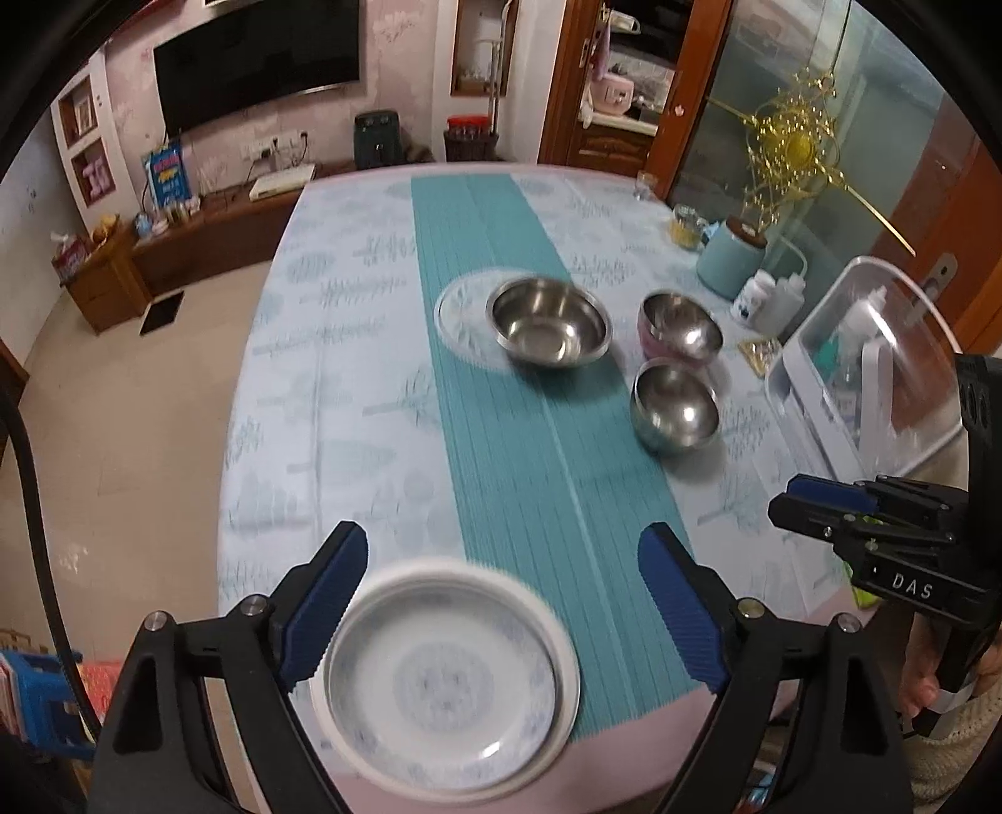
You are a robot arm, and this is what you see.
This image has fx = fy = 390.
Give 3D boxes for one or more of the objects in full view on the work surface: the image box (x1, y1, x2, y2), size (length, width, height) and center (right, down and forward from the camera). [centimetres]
- small stainless steel bowl: [631, 359, 720, 455], [11.3, 11.2, 6.0], [19.3, 1.1, 40.9] cm
- small stainless steel bowl: [487, 277, 612, 368], [14.1, 12.4, 4.2], [5.8, -10.4, 47.9] cm

